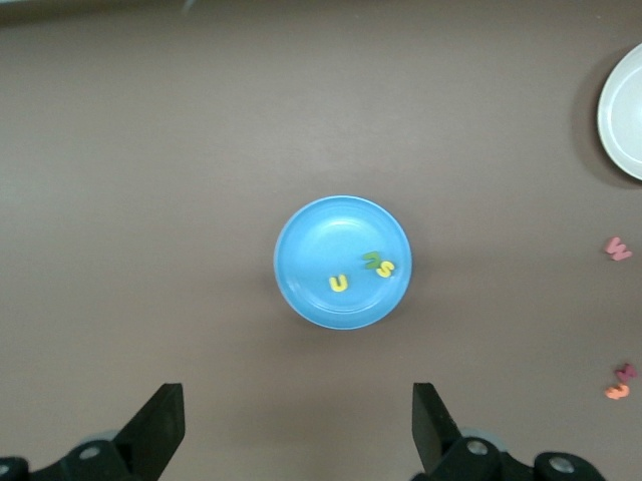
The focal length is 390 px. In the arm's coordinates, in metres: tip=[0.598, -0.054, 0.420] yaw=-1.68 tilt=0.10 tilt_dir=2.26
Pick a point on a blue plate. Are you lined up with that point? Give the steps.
Blue plate: pixel (319, 239)
Spot straight below the gripper: (336, 242)
Gap right in the image ~ -0.026 m
Gap up in the image ~ 0.003 m
Image right, in the arm's axes = (cos(yaw), sin(yaw)) = (cos(-1.68), sin(-1.68)) = (-0.109, -0.994)
Image up, in the arm's axes = (-sin(yaw), cos(yaw)) = (0.994, -0.109)
Move = gap right * image right + gap up * image up = -0.026 * (-0.109, -0.994) + 0.003 * (0.994, -0.109) = (0.006, 0.026) m
Goal = tip + move = (0.598, -0.054) + (0.006, 0.026) = (0.604, -0.028) m
Distance to move = sqrt(0.006**2 + 0.026**2) = 0.027 m
Lined up (within 0.02 m)? 0.027 >= 0.02, so no
